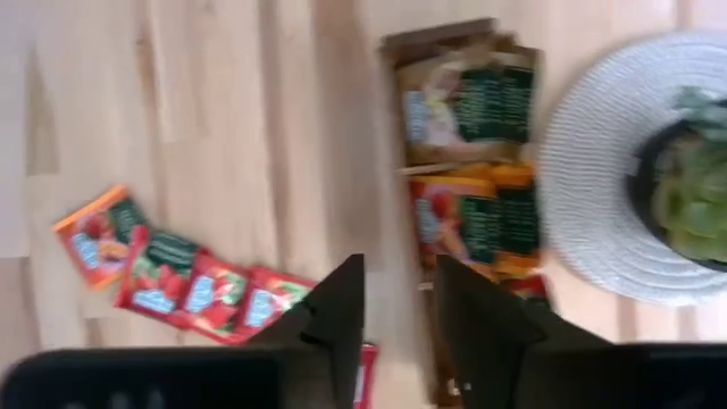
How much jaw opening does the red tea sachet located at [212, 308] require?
About 47 millimetres, judging by the image.

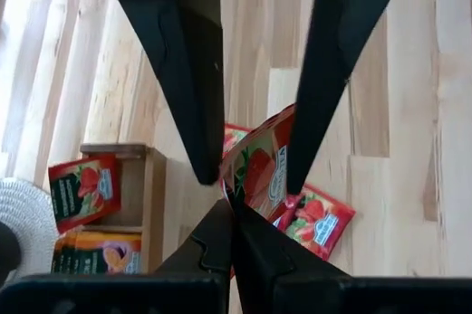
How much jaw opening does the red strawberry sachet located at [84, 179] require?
About 70 millimetres, judging by the image.

